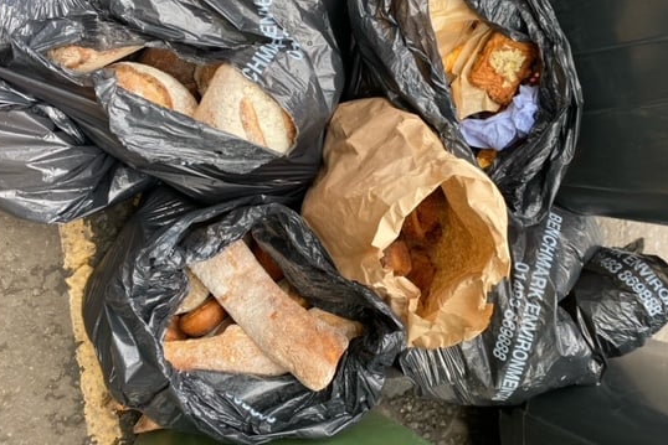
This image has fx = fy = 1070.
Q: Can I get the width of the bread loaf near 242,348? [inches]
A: 3.2 in
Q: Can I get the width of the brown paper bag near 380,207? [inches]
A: 10.8 in
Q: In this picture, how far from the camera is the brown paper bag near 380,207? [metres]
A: 1.641 m
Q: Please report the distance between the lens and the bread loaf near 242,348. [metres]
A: 1.799 m
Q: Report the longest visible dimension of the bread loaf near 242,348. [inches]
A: 13.1 in
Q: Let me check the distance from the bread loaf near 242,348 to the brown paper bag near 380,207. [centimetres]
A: 37.0 cm
